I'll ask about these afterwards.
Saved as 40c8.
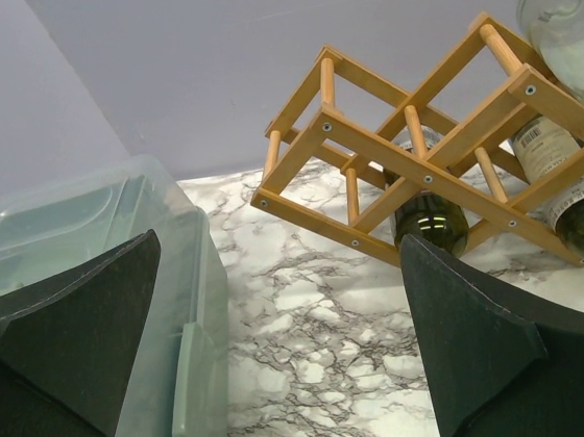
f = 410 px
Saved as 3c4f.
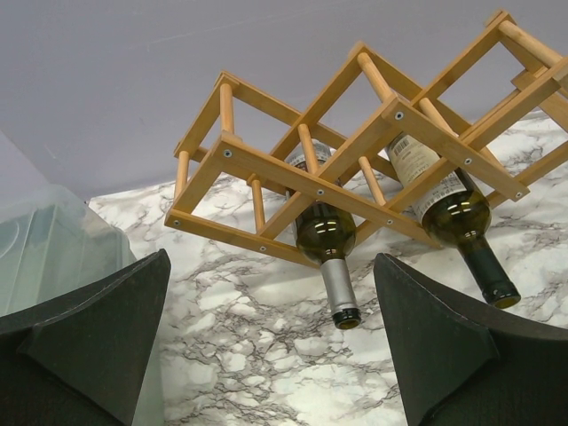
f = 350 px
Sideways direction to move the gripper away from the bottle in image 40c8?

left

